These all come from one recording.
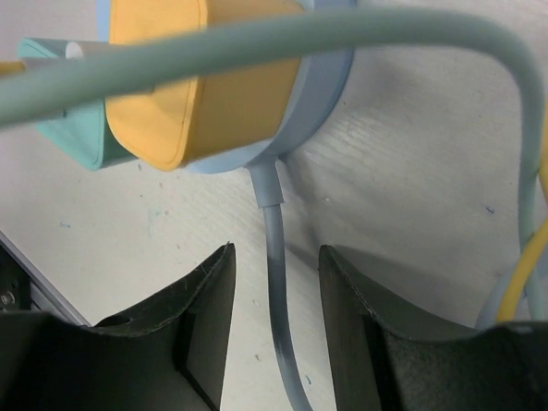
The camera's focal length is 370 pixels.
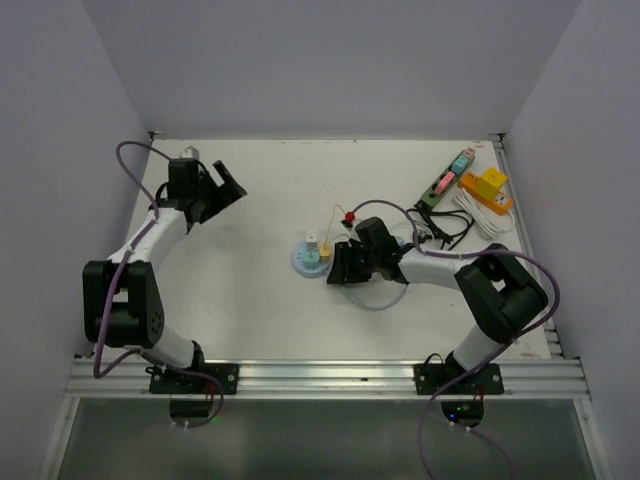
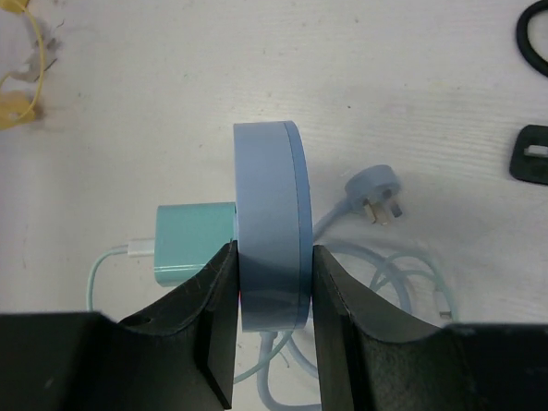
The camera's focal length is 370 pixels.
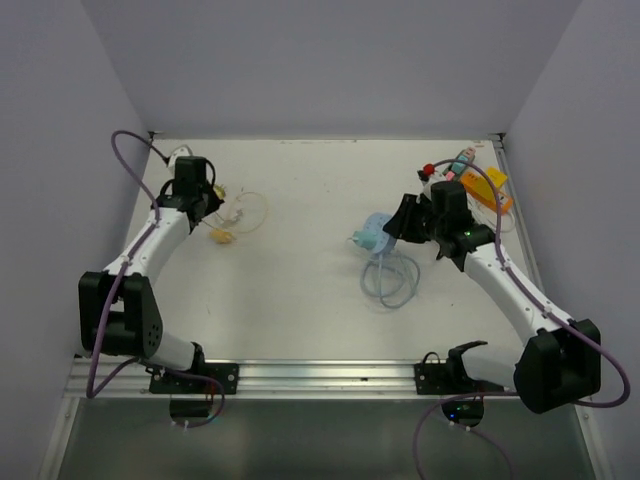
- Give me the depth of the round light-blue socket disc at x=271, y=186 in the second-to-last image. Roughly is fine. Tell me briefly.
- Maybe 0.13 m.
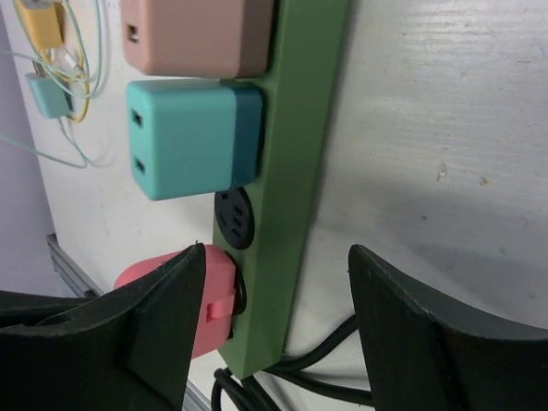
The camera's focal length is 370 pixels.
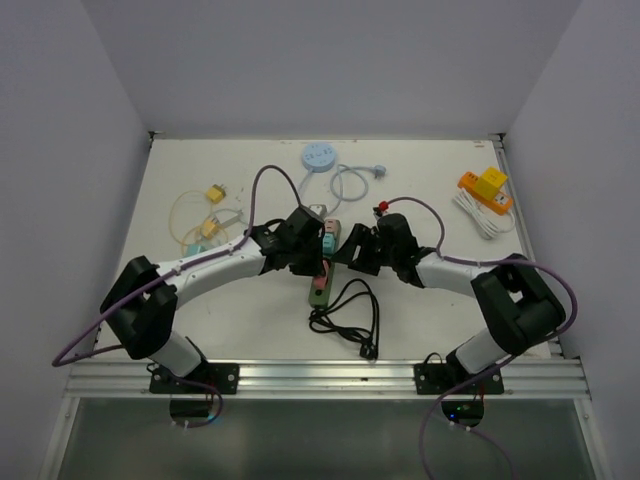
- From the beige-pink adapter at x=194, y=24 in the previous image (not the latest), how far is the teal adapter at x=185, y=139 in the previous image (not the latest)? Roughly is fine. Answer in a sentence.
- It comes to 0.04 m.
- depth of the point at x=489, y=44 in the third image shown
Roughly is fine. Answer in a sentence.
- I'd estimate 0.24 m.
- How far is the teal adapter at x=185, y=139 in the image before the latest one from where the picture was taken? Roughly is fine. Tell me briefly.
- 0.13 m or so.
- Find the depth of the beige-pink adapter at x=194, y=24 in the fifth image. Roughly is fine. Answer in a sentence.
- It's roughly 0.11 m from the lens.
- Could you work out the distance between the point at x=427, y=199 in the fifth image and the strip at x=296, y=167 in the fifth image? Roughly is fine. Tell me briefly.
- Best guess: 0.06 m.
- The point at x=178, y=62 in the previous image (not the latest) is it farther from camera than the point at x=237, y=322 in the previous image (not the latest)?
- no
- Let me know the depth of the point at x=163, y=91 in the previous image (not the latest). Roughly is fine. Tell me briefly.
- Approximately 0.12 m.
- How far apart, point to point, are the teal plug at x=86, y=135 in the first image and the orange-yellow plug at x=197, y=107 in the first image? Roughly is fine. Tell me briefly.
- 0.04 m
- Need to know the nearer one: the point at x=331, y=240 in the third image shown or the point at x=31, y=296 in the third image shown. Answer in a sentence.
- The point at x=331, y=240 in the third image shown is closest.
